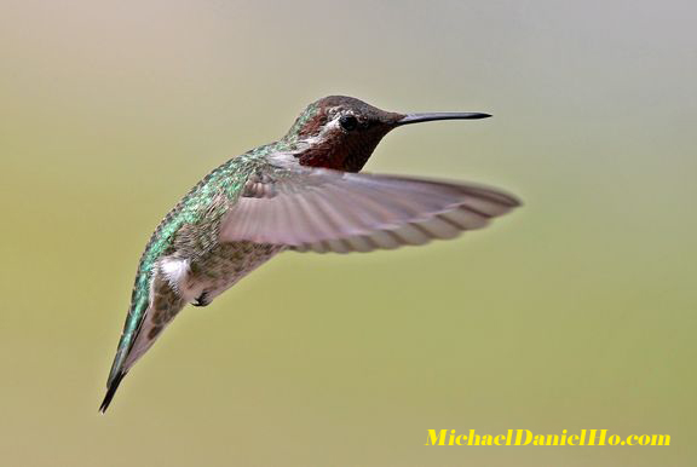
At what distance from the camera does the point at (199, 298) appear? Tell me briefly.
The point at (199, 298) sits about 0.287 meters away.
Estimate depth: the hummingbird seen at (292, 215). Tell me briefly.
I'd estimate 0.252 meters.
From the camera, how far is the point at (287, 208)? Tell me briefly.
Roughly 0.256 meters.
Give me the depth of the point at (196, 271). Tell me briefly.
I'd estimate 0.283 meters.
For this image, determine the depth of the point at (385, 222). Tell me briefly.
I'd say 0.233 meters.
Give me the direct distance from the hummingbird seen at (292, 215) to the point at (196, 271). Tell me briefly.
My estimate is 0.039 meters.
